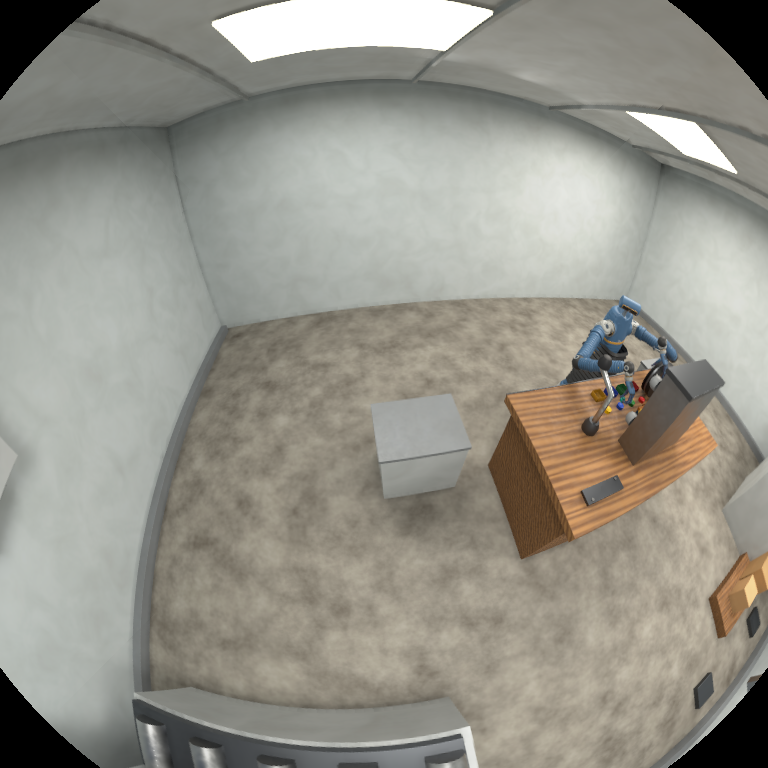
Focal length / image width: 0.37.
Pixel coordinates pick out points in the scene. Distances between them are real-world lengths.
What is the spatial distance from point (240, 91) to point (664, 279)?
24.825 ft

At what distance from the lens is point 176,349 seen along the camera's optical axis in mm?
2871

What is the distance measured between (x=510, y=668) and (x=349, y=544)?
1.56 m

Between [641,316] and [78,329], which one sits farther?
[641,316]

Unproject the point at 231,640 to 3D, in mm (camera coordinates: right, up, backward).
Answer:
(-1122, -1887, -1297)

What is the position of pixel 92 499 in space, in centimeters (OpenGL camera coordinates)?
(-226.0, -89.6, -126.9)

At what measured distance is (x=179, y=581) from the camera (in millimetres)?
1568

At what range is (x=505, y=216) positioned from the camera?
355.8 centimetres

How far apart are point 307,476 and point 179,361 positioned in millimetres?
2222

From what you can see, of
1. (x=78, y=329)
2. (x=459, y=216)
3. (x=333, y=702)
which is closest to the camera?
(x=333, y=702)

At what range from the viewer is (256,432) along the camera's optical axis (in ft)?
8.94

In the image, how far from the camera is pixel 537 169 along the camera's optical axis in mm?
3002

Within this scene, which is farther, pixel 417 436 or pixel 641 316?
pixel 641 316

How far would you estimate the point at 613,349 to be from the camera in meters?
2.07

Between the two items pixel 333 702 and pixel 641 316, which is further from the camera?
pixel 641 316

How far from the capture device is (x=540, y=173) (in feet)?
9.99

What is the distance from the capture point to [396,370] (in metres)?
3.31

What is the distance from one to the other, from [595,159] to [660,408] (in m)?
4.57

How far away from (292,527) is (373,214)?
147.45 inches

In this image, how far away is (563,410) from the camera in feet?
5.57

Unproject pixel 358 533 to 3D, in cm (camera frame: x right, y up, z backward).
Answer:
(-19.6, -114.8, -200.1)

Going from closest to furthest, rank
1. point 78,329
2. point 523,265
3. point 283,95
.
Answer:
point 78,329
point 283,95
point 523,265

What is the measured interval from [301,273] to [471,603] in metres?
4.31
